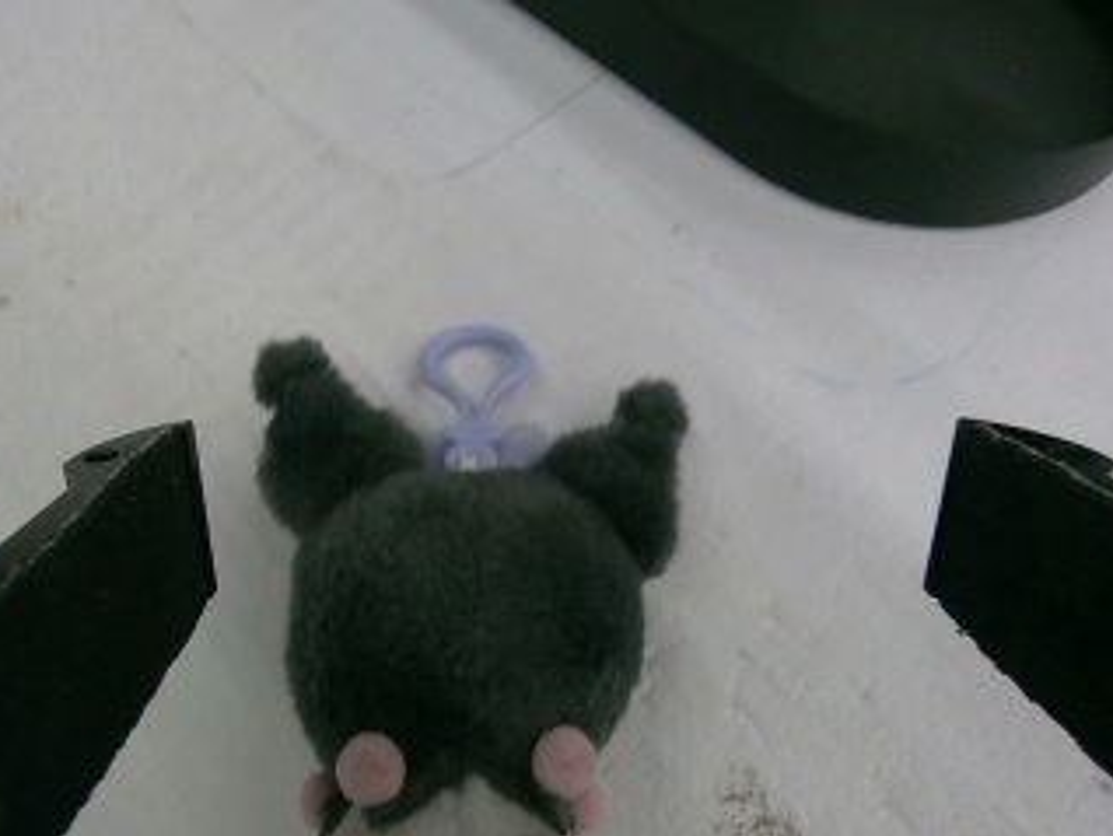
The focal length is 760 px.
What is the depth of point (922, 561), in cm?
17.1
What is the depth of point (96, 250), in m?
0.208
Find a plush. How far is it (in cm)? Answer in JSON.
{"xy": [463, 641], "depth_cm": 11.6}
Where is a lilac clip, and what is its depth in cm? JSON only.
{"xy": [474, 438], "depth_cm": 16.7}
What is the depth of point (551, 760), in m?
0.111
